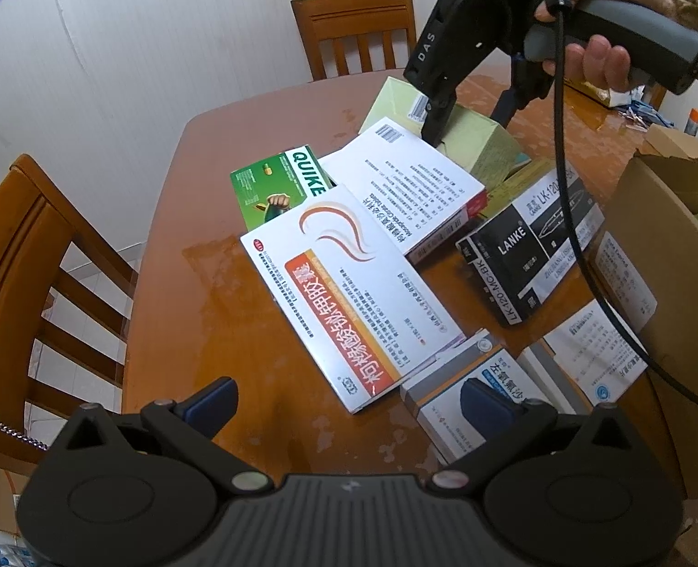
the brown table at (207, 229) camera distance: 29.2 cm
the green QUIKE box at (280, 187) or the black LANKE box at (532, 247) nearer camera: the black LANKE box
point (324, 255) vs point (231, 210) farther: point (231, 210)
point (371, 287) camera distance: 19.8 cm
